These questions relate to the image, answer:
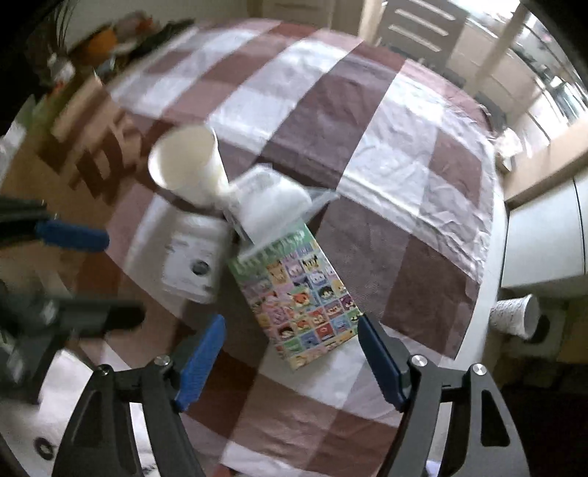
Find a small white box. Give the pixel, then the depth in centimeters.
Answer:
(195, 261), 19.0 centimeters

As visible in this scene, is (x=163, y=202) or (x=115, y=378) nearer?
(x=115, y=378)

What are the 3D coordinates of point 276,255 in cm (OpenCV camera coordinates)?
(-1.1, 0.1, 18.7)

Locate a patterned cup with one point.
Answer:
[515,316]

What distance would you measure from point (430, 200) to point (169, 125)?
382 mm

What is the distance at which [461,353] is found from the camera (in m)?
0.20

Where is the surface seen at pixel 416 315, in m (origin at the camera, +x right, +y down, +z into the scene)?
(0.140, 0.067, 0.216)

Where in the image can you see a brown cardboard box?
(85, 147)

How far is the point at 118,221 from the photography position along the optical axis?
0.787 feet

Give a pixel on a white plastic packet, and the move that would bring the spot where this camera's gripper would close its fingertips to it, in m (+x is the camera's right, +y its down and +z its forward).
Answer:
(272,200), offset (-0.015, -0.079, 0.045)

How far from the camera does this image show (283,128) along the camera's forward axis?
257 mm

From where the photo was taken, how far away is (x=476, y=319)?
21.2 cm

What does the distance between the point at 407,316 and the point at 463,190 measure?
200 mm

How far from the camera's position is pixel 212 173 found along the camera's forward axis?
185mm

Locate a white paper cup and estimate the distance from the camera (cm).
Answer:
(187,165), 21.5 cm

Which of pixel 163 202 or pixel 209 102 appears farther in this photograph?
pixel 209 102

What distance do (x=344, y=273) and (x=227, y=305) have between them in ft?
0.41

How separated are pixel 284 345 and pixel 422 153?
11.64 inches

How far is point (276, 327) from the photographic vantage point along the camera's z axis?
0.578 ft

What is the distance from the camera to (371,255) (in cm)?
22.8

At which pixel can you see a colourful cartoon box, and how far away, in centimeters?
(300, 294), 18.1 centimeters

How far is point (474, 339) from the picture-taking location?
20.7 centimetres

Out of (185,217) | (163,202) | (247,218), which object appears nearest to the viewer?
(247,218)
